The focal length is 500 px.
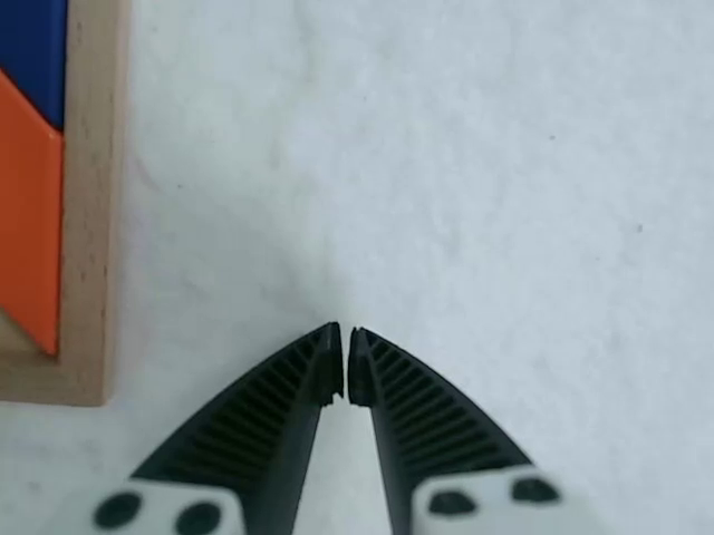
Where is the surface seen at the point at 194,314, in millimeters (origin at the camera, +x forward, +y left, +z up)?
(122, 43, -11)

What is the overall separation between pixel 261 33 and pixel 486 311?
0.283 feet

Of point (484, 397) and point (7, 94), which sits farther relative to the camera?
point (484, 397)

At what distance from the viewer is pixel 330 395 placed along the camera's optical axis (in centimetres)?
11.9

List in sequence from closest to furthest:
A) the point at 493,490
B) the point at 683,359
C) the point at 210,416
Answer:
the point at 493,490
the point at 210,416
the point at 683,359

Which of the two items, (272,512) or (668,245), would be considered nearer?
(272,512)

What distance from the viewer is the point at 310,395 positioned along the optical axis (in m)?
0.105

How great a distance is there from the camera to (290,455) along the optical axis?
0.303 ft

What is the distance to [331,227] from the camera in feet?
0.403

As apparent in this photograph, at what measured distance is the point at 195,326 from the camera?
0.403ft

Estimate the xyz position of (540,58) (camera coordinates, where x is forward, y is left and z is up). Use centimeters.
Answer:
(12.2, -4.1, 5.1)

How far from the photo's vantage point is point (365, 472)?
0.134 meters

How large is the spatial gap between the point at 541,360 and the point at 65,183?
0.397ft

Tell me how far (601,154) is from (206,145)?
0.097m

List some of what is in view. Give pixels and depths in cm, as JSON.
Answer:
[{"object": "tray", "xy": [95, 223], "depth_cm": 10.8}]

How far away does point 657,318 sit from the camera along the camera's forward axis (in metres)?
0.136

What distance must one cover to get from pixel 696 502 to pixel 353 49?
0.158 m

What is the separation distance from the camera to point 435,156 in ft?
0.404
